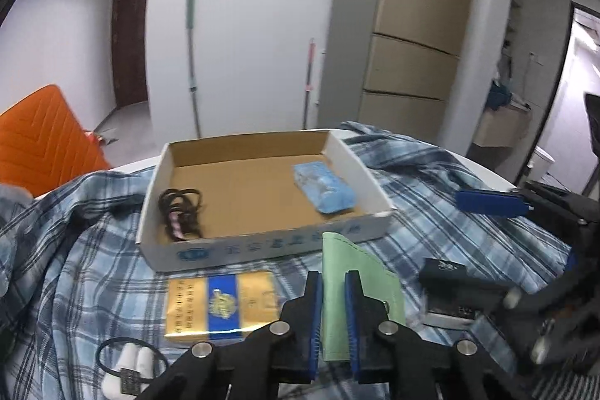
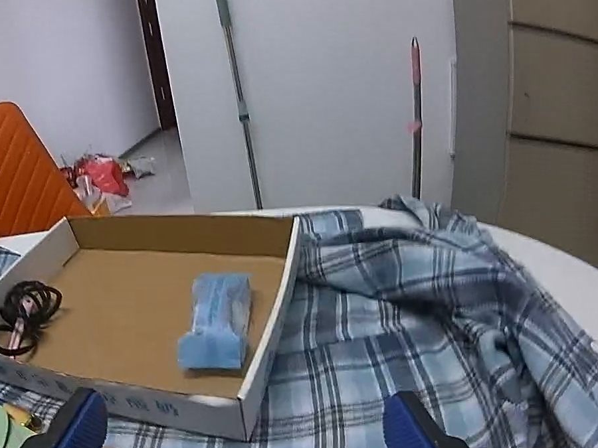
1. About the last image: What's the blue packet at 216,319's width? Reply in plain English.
To grasp the blue packet at 216,319, the gripper must open about 38 mm.
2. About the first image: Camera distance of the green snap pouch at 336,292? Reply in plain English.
In camera coordinates, the green snap pouch at 336,292 has a depth of 120 mm.
